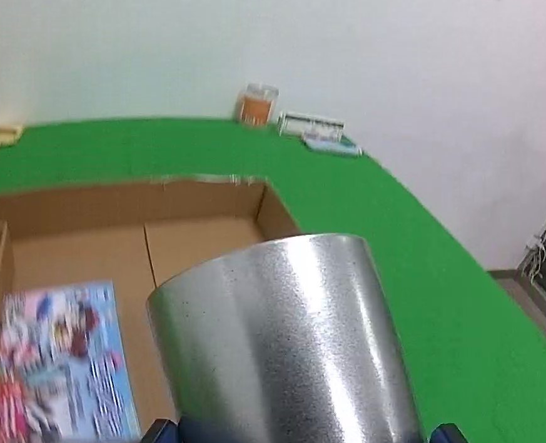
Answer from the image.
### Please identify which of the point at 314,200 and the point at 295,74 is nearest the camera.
I'd say the point at 314,200.

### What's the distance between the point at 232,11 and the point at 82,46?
It's about 34.7 cm.

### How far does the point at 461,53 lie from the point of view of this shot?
107.6 cm or so.

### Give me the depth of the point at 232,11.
Looks like 82.7 cm.

